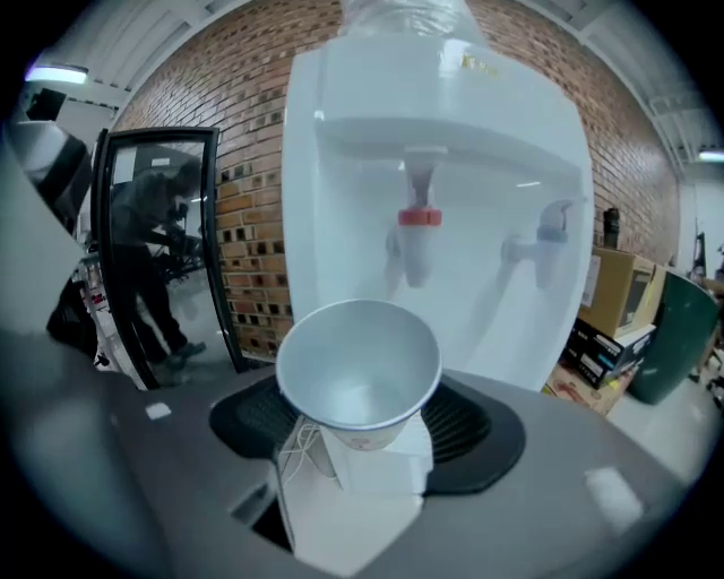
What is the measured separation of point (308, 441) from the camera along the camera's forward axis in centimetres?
42.3

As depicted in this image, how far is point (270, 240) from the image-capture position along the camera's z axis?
0.544 meters

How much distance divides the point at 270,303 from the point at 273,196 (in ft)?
1.297

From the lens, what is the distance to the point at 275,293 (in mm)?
605

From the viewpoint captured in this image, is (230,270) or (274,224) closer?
(274,224)

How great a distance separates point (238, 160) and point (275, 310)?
0.598 meters

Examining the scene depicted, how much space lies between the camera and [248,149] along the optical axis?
0.449 metres

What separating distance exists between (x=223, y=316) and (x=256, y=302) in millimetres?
167

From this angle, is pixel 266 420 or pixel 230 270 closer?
pixel 266 420

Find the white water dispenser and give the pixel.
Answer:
[442, 124]

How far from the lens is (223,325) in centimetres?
47.4

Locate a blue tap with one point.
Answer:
[550, 226]

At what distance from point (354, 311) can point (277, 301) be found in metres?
0.616

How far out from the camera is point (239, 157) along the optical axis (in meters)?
0.459

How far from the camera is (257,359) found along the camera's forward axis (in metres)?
0.712

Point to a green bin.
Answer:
(671, 334)

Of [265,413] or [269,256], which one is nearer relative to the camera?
[265,413]

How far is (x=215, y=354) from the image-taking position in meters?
0.499

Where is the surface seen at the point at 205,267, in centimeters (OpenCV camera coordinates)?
(-47.8, -5.6, 40.9)

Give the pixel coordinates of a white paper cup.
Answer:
(359, 372)

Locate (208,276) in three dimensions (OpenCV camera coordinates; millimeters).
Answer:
(-475, -29, 421)
